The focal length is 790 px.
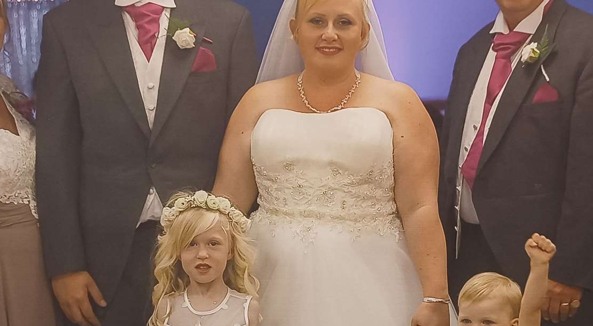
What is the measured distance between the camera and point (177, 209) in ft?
7.66

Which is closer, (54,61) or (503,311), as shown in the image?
(503,311)

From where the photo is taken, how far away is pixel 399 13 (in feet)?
9.91

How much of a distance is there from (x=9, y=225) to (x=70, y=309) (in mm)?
350

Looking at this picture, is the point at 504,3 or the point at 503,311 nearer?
the point at 503,311

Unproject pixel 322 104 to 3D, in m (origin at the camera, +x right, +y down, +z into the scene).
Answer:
(0.08, -0.19, 2.58)

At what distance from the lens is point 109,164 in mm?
2632

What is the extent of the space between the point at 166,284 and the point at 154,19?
0.91 meters

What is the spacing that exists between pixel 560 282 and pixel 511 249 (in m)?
0.19

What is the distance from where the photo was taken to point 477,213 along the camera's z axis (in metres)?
2.76

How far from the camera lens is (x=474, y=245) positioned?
2818mm

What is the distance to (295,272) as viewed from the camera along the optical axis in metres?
2.50

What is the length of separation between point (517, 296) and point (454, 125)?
30.1 inches

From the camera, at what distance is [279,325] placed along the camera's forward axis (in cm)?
251

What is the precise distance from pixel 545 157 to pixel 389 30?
78 cm

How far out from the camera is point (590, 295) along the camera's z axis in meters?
2.74

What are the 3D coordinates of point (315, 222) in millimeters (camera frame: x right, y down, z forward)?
(61, 188, 2518)

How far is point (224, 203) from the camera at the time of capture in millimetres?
2335

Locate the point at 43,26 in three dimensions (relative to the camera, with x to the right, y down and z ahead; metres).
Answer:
(-0.86, -0.46, 2.65)

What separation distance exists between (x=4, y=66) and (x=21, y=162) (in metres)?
0.54
